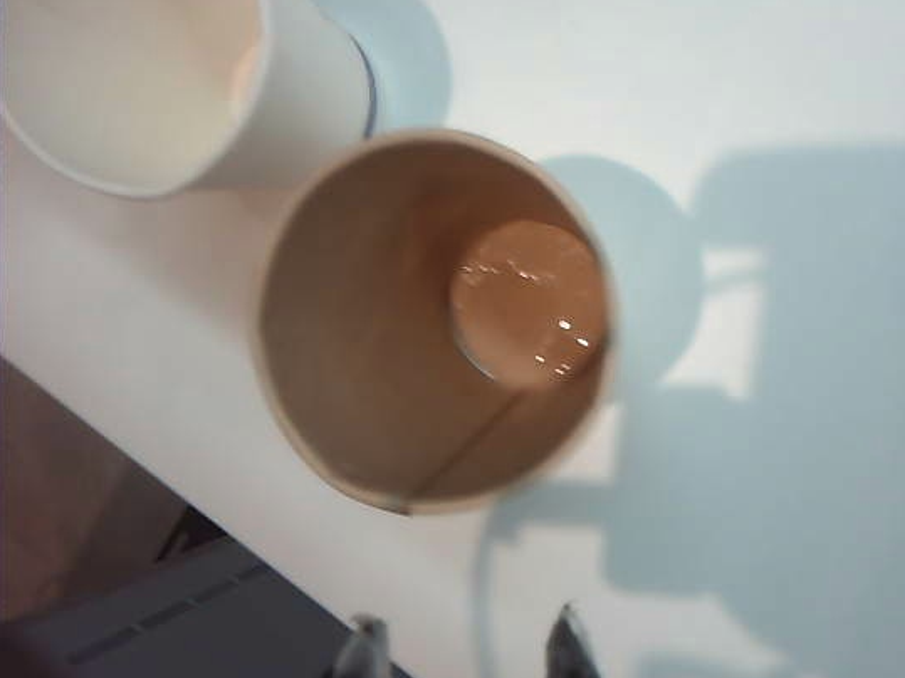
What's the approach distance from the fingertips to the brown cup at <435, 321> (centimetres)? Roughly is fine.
Approx. 13 cm.
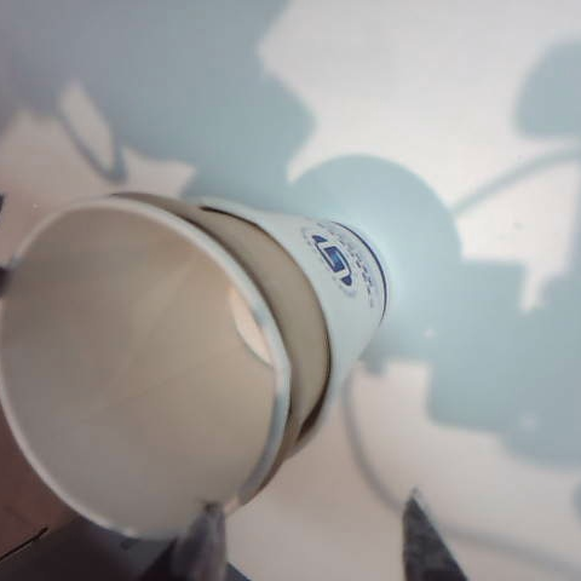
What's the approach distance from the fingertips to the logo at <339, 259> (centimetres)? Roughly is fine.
Approx. 7 cm.
